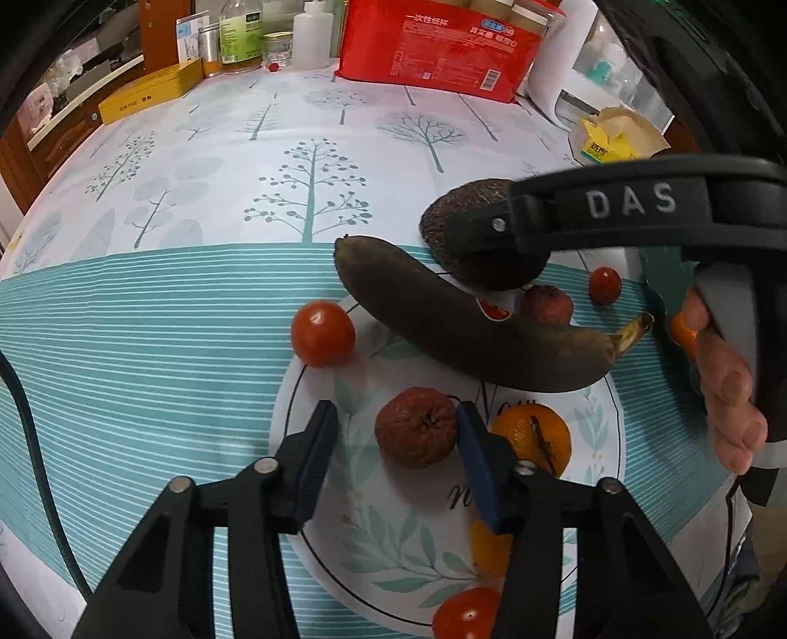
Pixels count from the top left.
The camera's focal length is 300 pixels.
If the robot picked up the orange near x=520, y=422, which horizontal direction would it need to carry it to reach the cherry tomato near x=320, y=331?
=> left
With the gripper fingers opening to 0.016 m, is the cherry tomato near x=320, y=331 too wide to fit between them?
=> yes
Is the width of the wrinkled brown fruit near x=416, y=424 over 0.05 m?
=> no
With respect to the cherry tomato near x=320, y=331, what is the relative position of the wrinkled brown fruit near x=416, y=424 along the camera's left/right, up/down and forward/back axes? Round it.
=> 0.04 m to the right, 0.03 m down, 0.01 m back
